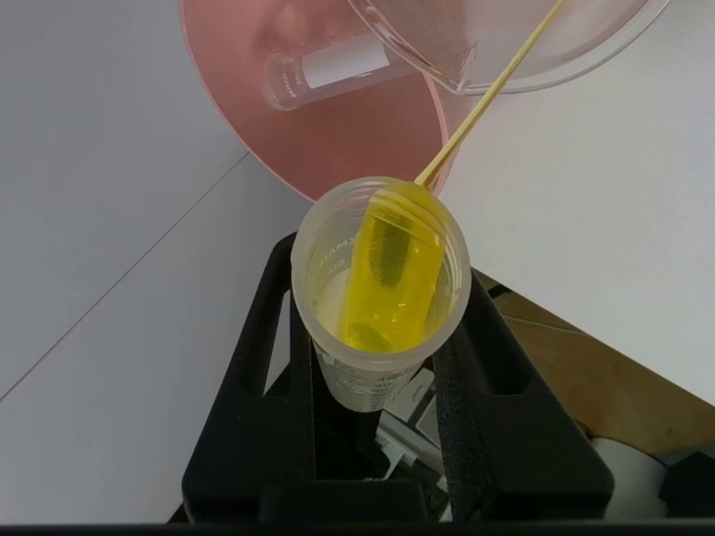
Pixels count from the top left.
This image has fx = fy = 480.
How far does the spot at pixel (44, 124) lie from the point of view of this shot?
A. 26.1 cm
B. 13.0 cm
A. 26.1 cm
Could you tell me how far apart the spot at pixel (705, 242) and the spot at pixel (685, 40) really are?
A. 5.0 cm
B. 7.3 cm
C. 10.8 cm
C. 10.8 cm
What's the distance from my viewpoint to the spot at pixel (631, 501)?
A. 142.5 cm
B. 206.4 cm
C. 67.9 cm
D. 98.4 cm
B. 206.4 cm
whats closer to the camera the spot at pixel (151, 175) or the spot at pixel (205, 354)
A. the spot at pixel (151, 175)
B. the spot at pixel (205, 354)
A. the spot at pixel (151, 175)
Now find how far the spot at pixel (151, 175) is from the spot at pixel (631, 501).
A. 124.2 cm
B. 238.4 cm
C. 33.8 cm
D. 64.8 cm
B. 238.4 cm
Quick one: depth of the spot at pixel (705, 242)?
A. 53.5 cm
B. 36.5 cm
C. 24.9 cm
C. 24.9 cm
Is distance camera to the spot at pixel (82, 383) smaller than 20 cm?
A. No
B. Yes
A. No
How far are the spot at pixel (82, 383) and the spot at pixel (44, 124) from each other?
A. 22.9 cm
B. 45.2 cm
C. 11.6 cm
A. 22.9 cm
